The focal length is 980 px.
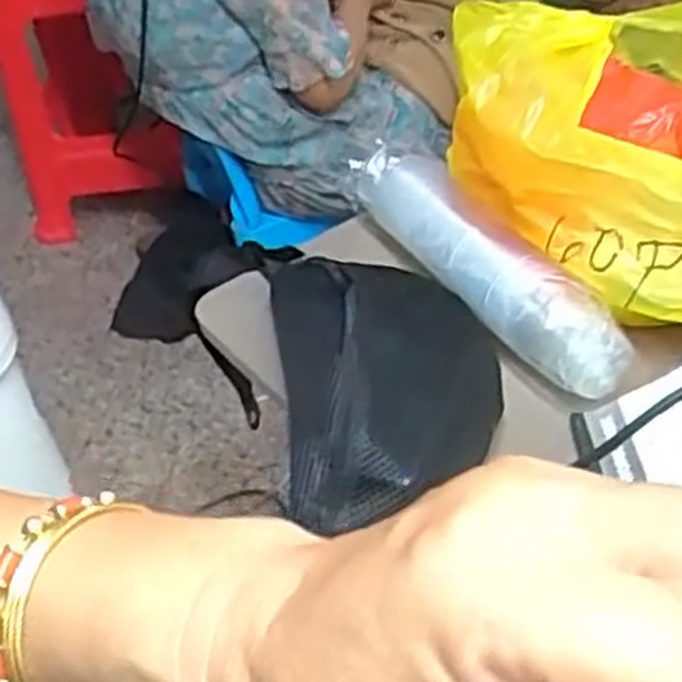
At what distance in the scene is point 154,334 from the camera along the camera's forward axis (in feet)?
5.234

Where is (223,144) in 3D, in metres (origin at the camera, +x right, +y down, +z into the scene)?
(-0.152, -0.255, 1.296)

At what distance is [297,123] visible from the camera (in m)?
1.271

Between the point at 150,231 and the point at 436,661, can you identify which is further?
the point at 150,231

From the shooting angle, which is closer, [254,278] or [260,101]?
[254,278]

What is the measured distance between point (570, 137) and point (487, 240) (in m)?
0.099

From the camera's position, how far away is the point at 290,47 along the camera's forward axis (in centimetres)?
117.2

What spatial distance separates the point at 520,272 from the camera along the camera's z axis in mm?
666

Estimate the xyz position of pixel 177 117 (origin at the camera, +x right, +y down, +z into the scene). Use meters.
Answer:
(-0.208, -0.286, 1.282)

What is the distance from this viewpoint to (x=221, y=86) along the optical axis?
1.229 meters

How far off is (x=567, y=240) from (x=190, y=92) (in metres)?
0.740

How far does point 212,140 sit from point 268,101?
0.095m

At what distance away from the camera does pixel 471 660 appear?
0.500 feet

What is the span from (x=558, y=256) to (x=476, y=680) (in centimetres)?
51.4

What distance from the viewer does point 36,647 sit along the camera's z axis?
0.236 m

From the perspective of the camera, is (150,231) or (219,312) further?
(150,231)

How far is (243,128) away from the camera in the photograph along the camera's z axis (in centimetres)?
127.4

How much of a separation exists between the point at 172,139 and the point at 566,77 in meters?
0.976

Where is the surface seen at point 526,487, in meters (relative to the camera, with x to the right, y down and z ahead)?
(0.032, 0.025, 0.164)

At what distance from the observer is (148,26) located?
119.4cm

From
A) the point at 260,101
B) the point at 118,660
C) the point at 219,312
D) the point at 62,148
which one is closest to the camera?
the point at 118,660

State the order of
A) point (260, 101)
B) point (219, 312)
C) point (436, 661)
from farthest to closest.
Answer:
point (260, 101)
point (219, 312)
point (436, 661)

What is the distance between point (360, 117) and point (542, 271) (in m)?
0.691
